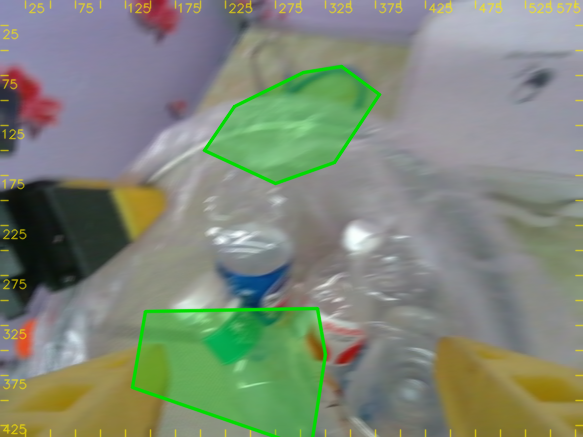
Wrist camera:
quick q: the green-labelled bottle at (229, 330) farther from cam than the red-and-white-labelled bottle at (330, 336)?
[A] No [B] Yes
[A]
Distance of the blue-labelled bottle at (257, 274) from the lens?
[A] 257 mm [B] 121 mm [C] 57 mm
[A]
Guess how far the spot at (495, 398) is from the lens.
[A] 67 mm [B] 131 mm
[A]
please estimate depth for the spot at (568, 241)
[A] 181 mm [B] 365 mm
[B]
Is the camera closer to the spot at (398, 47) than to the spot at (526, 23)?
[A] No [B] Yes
[A]
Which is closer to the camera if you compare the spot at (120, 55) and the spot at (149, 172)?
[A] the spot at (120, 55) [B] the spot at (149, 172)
[B]
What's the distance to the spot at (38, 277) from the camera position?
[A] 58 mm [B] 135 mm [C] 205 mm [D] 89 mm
[C]
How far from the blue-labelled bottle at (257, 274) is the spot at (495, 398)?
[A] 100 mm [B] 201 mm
[B]
